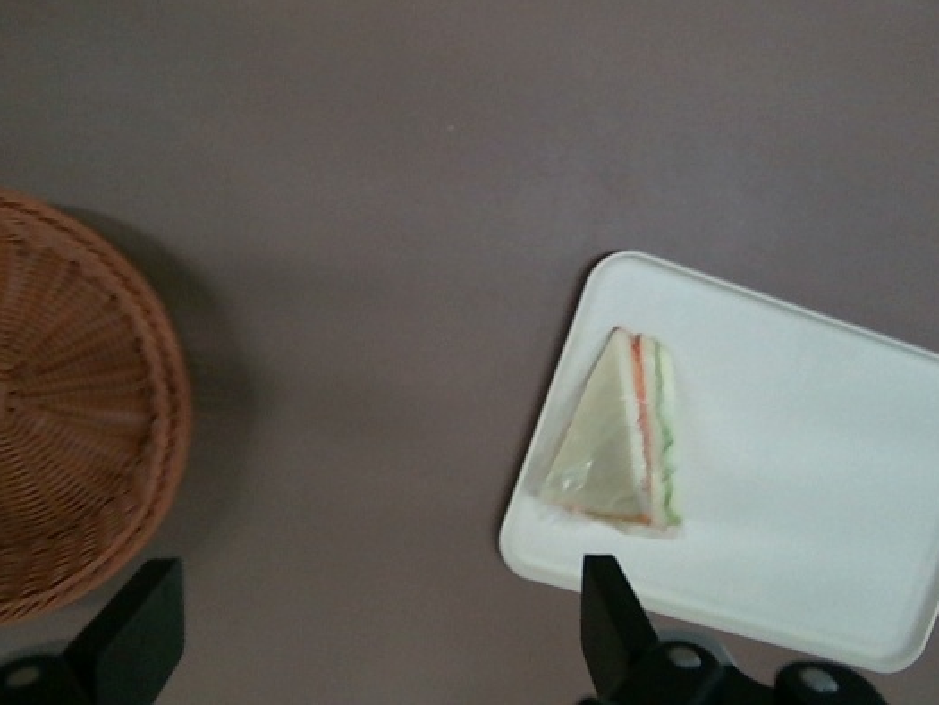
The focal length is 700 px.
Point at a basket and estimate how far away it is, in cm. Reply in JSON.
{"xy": [29, 399], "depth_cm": 48.5}
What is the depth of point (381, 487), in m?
0.527
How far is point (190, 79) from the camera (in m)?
0.491
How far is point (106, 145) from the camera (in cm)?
48.9
